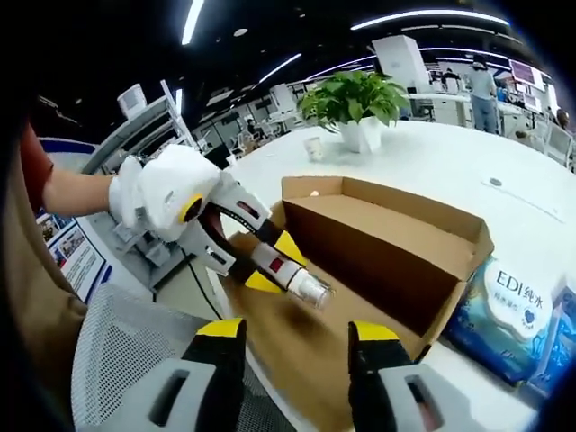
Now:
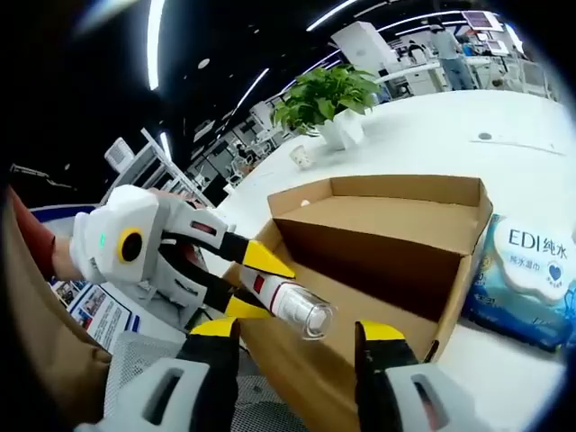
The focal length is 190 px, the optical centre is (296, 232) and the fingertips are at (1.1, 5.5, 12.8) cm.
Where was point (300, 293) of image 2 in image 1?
[315, 279]
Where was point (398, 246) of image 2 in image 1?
[401, 256]
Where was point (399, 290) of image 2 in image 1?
[389, 297]
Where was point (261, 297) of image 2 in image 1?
[278, 276]
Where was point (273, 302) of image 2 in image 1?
[290, 283]
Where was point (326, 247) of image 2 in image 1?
[330, 241]
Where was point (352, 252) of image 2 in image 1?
[357, 251]
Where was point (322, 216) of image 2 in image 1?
[332, 210]
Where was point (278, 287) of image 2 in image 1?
[296, 271]
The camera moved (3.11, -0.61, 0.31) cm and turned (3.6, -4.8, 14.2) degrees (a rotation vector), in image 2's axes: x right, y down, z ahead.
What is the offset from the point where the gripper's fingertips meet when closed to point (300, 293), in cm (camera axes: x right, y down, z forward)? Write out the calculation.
Same point in image 1: (315, 279)
Lens distortion: small
With the camera's turn undone = (315, 279) rotated by (-3.6, 4.8, -14.2) degrees = (344, 284)
Shift in x = 344 - 300 = 44 px
Pixels from centre = 344 - 296 = 48 px
Depth = (focal length · move right - pixels from centre · move ahead) / shift = (190 · 3.11 - 48 · 0.31) / 44 = (590.9 - 14.88) / 44 = 576.02 / 44 = 13.1 cm
Right of the camera ≈ 0.3 cm
Down from the camera ≈ 4.4 cm
Offset = (right, down, depth) - fingertips = (0.3, 4.4, 13.1) - (1.1, 5.5, 12.8) = (-0.8, -1.1, 0.3) cm
Between the fingers? maybe
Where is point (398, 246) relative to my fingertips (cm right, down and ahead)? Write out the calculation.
Same point in image 1: (401, 256)
Lens distortion: too large to triangulate
Depth by eye ≈ 14.4 cm
Right of the camera ≈ 8.6 cm
Down from the camera ≈ 1.2 cm
Offset = (right, down, depth) - fingertips = (8.6, 1.2, 14.4) - (1.1, 5.5, 12.8) = (7.5, -4.3, 1.6) cm
Between the fingers? no
